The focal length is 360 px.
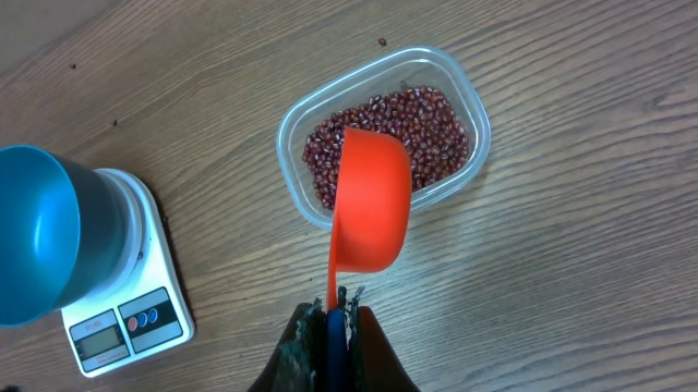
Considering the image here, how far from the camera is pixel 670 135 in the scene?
0.28 metres

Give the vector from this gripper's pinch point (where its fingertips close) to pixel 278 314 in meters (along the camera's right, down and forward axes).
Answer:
(-0.068, 0.086, 0.260)

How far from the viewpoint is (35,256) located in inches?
15.18

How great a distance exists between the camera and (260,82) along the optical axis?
15.22 inches

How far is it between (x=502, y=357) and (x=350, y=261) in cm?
24.3

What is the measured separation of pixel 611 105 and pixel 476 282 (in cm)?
18.8

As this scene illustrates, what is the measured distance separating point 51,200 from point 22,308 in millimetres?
115

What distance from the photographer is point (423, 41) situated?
343 mm

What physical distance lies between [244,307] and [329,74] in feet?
0.84

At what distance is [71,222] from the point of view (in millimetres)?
388

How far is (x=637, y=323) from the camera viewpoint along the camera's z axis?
10.80 inches

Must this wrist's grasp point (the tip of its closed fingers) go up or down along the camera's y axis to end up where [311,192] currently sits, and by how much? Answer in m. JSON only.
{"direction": "up", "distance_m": 0.037}

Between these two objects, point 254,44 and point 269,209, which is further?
point 254,44

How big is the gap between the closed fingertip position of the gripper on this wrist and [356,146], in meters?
0.06

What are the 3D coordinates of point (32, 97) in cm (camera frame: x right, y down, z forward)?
(-43.0, -13.3, 48.1)

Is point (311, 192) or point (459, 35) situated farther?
point (459, 35)

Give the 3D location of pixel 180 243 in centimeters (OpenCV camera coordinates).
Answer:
(-18.5, 5.5, 39.3)

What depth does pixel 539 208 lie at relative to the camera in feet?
0.99

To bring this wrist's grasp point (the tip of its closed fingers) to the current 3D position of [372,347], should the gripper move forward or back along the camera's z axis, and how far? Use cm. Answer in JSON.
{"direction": "back", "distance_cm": 2.5}

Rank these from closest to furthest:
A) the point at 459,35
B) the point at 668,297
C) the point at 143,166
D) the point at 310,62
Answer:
the point at 668,297 < the point at 459,35 < the point at 310,62 < the point at 143,166

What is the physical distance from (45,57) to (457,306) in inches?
24.03

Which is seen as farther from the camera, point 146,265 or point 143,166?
point 143,166

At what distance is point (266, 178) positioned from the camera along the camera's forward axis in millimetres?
373

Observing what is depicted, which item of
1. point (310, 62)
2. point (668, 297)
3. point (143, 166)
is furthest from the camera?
point (143, 166)

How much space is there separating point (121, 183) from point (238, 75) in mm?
173

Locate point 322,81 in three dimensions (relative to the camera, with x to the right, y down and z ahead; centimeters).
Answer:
(-2.5, -11.8, 36.7)

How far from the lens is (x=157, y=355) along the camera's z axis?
1.272ft
